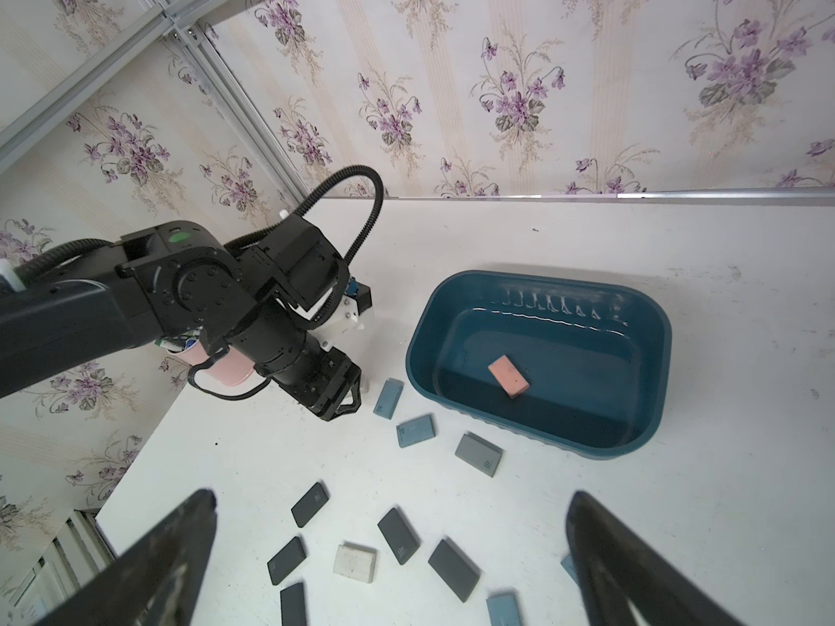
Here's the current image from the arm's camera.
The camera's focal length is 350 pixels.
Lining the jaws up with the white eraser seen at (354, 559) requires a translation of 1.3 inches to the left and 12.1 inches down.
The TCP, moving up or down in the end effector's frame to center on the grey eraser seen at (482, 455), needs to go 8.3 inches down.
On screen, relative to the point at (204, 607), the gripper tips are higher.
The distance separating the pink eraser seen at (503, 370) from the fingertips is 13.7 inches.
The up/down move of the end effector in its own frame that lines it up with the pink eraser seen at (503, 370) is 6.1 inches down.
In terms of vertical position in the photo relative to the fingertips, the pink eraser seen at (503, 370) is further up.
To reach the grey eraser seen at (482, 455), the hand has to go right.
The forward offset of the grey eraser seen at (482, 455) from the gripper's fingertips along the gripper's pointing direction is 8.4 inches.
